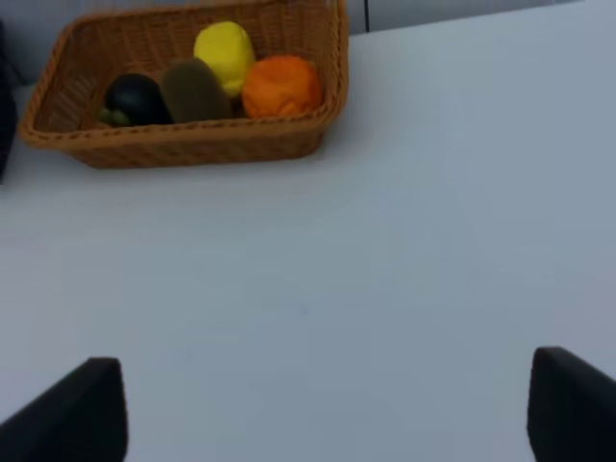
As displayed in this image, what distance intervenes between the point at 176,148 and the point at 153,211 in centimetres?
5.9

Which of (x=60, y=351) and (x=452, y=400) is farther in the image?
(x=60, y=351)

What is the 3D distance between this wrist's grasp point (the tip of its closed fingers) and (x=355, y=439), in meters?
0.282

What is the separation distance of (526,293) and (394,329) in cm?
9.9

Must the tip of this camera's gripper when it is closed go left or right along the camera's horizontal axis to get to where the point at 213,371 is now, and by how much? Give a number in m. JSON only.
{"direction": "left", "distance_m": 0.072}

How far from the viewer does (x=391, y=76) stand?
22.76 inches

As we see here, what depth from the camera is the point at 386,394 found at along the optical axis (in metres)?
0.395

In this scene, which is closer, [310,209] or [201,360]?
[201,360]

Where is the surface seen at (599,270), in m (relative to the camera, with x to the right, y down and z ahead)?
(0.213, 0.026, 0.426)

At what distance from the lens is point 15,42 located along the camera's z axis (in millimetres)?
673

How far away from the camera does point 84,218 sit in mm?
526

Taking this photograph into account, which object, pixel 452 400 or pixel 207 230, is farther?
pixel 207 230

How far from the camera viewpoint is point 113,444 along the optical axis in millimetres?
115

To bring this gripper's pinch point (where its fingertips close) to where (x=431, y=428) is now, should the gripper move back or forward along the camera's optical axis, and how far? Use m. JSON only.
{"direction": "forward", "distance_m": 0.258}

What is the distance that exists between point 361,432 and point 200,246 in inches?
7.98

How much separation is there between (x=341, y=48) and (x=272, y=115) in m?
0.087

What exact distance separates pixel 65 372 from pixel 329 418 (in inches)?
7.95

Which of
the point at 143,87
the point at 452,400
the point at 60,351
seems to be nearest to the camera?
the point at 452,400

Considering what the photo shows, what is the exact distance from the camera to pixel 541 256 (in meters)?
0.439

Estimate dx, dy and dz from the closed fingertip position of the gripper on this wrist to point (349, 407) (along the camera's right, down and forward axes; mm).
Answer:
(25, 86, 273)

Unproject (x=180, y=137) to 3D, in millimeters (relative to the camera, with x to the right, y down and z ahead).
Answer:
(-103, -80, 476)

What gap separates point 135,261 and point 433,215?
0.251m

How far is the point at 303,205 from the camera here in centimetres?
49.9

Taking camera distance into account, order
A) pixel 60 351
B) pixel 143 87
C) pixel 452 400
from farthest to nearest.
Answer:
pixel 143 87 → pixel 60 351 → pixel 452 400

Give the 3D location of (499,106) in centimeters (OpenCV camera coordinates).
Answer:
(17.6, -11.7, 53.4)

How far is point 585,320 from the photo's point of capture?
0.406 metres

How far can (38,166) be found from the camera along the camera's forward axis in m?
0.573
